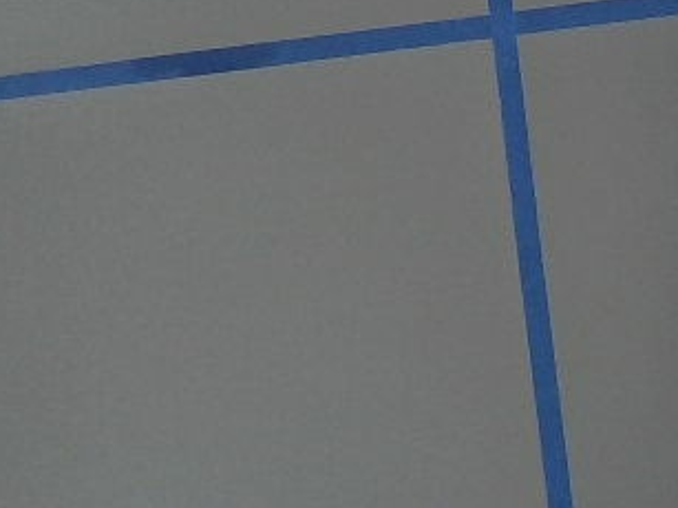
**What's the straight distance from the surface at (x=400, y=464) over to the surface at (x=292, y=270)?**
Taking depth into account, the surface at (x=400, y=464) and the surface at (x=292, y=270) are 3.3 in apart.

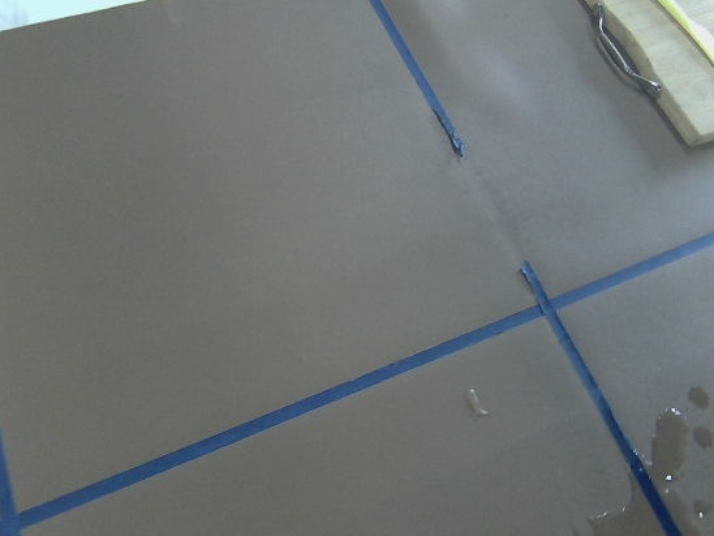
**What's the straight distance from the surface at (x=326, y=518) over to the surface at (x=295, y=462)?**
Taking depth into account, the surface at (x=326, y=518) and the surface at (x=295, y=462) are 1.6 in apart.

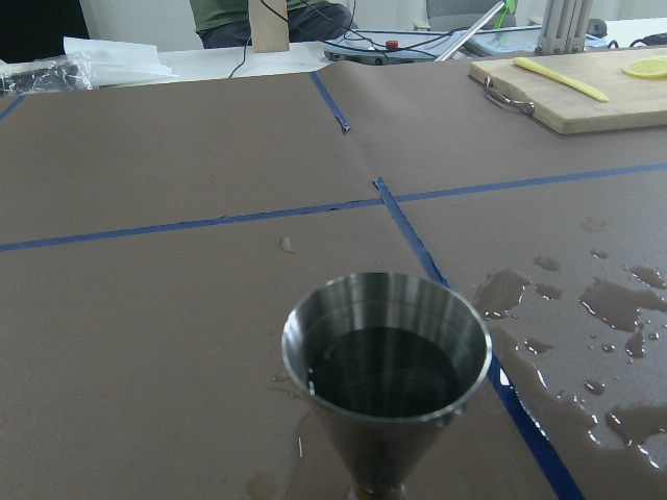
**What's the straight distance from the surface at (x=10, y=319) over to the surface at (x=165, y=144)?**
Taking depth into account, the surface at (x=10, y=319) and the surface at (x=165, y=144) are 10.4 in apart.

